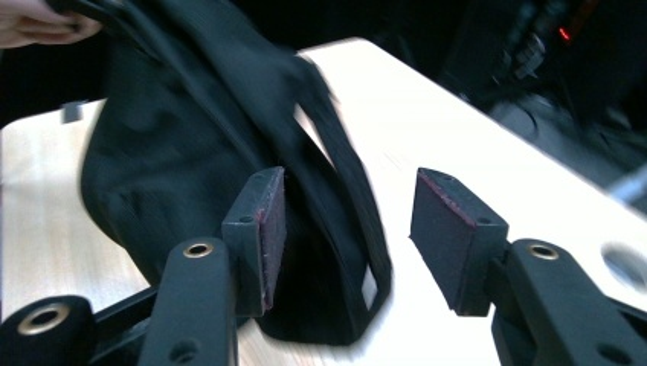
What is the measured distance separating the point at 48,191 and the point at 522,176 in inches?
22.06

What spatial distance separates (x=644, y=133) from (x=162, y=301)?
6.752 feet

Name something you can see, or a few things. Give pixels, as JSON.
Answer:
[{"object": "strap", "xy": [344, 176]}]

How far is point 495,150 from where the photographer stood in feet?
1.482

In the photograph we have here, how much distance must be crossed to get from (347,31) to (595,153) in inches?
48.29

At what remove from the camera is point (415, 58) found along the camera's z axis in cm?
147.3

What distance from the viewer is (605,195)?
0.403 m

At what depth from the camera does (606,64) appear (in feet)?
4.448

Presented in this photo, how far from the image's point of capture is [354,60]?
1.973ft

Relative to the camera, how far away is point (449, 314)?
0.954 ft

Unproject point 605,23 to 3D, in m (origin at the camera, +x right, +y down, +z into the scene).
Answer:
(1.152, -0.650, 1.347)

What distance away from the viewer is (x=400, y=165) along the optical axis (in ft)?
1.377

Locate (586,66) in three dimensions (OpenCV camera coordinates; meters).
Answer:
(1.171, -0.517, 1.461)

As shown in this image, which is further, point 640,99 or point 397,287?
point 640,99

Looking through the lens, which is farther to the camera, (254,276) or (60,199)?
(60,199)

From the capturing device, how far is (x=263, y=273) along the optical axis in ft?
0.254

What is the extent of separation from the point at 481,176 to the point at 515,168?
0.175 ft

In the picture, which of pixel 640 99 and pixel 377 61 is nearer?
pixel 377 61
